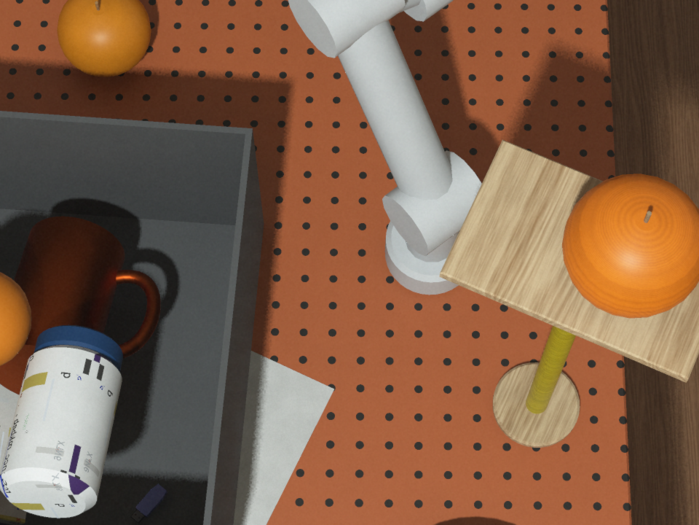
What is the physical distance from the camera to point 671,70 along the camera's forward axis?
2.12m

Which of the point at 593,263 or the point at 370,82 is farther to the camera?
the point at 370,82

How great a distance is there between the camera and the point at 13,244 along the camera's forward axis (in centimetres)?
128.4

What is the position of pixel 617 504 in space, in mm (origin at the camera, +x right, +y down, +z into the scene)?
(194, 176, 1216)

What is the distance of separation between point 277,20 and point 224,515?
432mm

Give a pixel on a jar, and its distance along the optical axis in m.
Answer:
(62, 423), 1.050 m

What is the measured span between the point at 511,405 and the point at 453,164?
189 mm

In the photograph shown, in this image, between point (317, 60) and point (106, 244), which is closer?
point (106, 244)

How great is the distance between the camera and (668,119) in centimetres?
209.8

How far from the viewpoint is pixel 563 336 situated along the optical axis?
106.5 centimetres

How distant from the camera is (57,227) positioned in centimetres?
118.9

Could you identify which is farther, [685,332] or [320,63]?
[320,63]

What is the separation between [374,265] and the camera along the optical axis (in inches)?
50.48

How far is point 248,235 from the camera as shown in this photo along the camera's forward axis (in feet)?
3.82

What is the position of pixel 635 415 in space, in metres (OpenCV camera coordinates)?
(0.335, 0.179, 1.961)

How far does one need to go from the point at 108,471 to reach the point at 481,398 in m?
0.28

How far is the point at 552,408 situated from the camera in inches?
48.57

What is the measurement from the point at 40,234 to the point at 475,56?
1.263 ft
